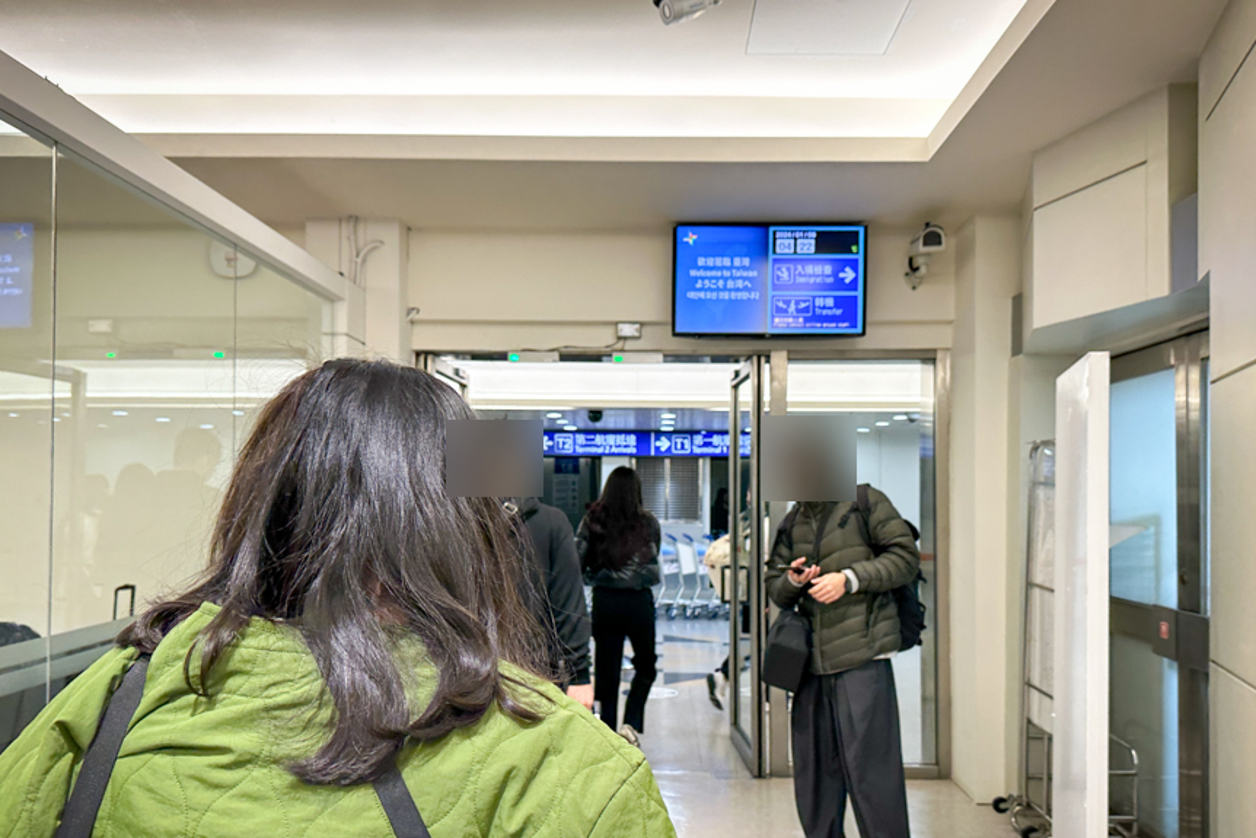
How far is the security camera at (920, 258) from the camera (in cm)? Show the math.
Edge pixels: (942, 227), (905, 281)
True span: about 29.9 cm
Apparent span = sqrt((942 - 905)^2 + (281 - 227)^2) = 65 px
Focal length: about 890 px
Distance from the camera = focal length * true span / apparent span = 890 * 29.9 / 65 = 409.4 cm
